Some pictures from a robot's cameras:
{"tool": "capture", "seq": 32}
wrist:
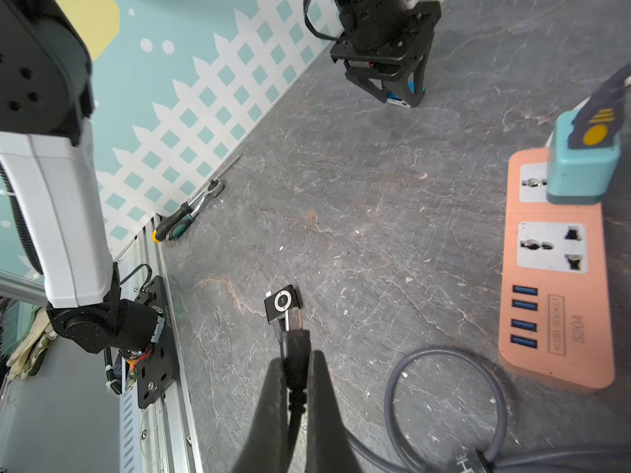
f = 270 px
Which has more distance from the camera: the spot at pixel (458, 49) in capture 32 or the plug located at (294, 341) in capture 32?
The spot at pixel (458, 49) in capture 32
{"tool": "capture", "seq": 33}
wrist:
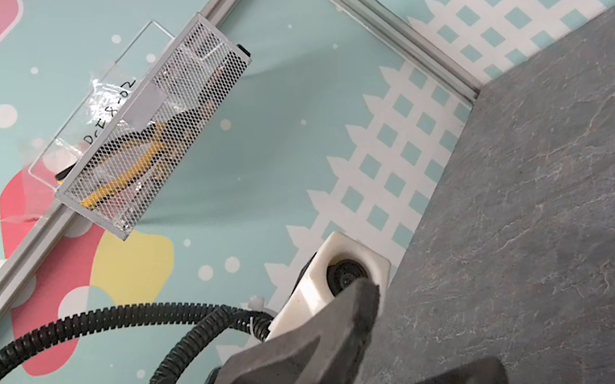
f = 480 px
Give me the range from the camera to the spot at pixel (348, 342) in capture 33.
94 mm
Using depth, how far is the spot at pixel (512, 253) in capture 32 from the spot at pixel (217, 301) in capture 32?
338 mm
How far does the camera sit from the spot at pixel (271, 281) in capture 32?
341 mm
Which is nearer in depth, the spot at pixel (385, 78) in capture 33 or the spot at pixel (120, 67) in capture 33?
The spot at pixel (120, 67) in capture 33
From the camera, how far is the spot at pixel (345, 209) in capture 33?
754 mm
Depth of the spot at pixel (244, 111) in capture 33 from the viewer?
734 mm
